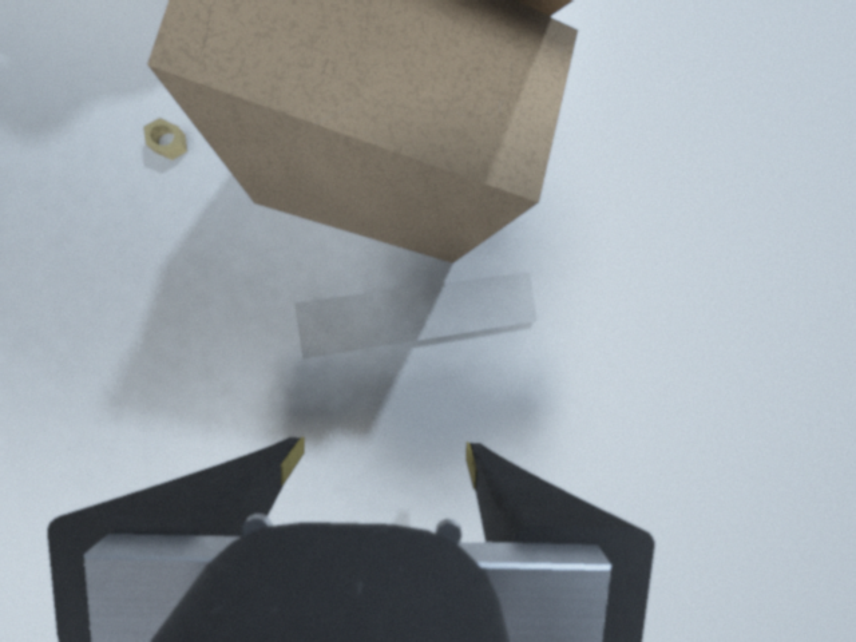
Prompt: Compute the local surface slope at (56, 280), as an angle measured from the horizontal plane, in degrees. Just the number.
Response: 0

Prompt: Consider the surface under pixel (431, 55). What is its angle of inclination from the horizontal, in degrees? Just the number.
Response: 0

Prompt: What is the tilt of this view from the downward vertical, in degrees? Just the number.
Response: 12

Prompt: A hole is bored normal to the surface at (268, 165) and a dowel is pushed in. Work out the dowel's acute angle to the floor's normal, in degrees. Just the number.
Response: 90

